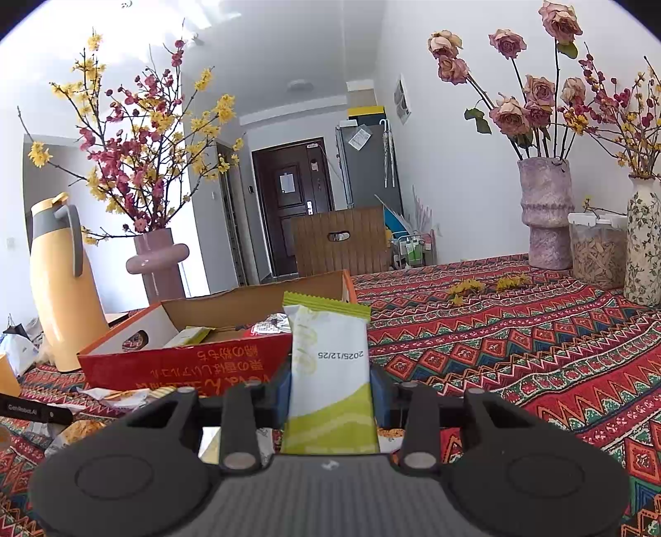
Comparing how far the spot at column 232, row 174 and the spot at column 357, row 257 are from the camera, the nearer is the spot at column 357, row 257.
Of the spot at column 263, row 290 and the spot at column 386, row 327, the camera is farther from the spot at column 263, row 290.
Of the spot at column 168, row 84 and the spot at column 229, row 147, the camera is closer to the spot at column 168, row 84.
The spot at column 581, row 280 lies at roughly 42.1 centimeters from the camera.
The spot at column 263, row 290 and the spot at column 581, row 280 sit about 56.2 centimeters from each other.
